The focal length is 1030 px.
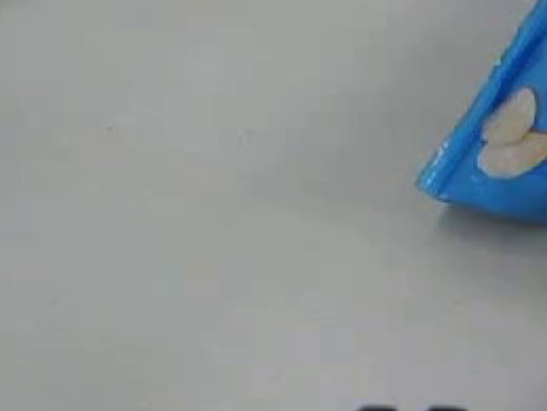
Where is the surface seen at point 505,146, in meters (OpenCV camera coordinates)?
(0.082, -0.021, 0.360)

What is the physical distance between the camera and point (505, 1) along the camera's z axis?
43.4 centimetres

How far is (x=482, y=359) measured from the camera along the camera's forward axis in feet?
1.150

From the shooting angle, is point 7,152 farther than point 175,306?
Yes

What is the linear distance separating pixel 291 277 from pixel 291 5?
0.132 meters

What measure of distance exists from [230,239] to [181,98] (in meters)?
0.071

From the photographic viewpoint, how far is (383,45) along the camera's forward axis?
0.430 meters

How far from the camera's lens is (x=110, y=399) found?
1.195 ft

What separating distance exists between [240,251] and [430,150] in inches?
3.28

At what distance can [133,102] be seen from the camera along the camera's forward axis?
432 millimetres

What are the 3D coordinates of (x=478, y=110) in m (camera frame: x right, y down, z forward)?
(0.076, -0.035, 0.377)

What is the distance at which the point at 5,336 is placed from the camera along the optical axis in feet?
1.257

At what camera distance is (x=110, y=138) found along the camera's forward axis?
0.424 m

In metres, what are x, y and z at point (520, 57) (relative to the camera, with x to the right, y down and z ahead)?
(0.095, -0.057, 0.391)

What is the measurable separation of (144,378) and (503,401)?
124 mm

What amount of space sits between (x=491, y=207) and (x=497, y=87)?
0.052 m

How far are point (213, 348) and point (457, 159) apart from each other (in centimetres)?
10.9

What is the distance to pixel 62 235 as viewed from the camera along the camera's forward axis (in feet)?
1.321

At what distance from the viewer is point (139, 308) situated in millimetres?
381
